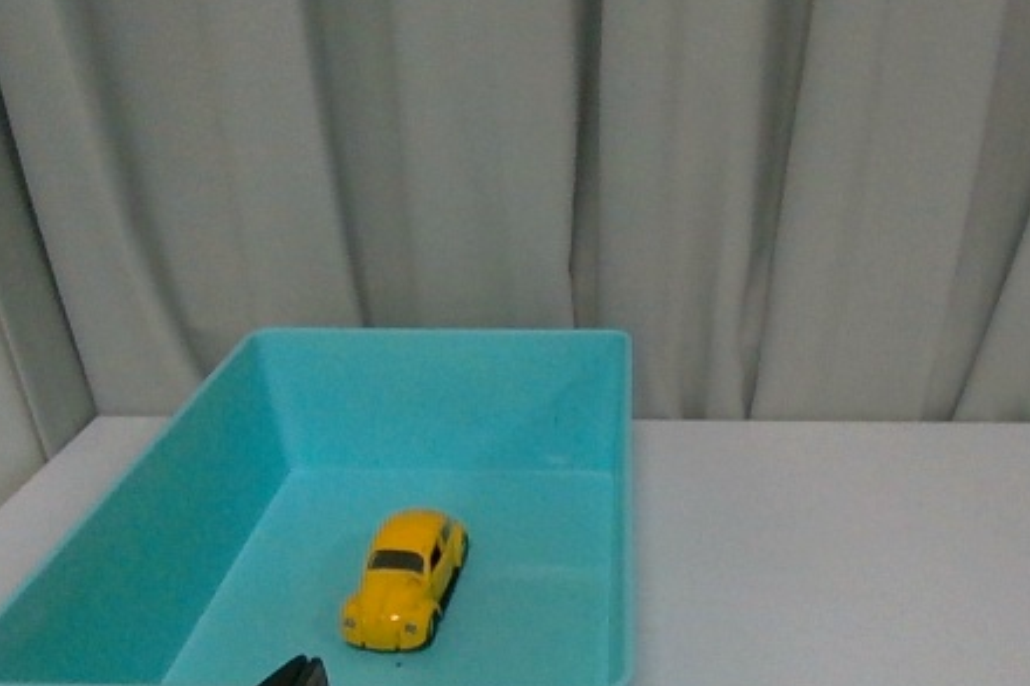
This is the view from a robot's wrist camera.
Prompt: If this photo were rotated a quarter turn clockwise, which part would the turquoise bin @ (x=211, y=570) end up in, bottom or top?
Response: Top

Prompt: Should a centred tool travel towards or away from the right side of the frame to grab the turquoise bin @ (x=211, y=570)?
Response: Away from

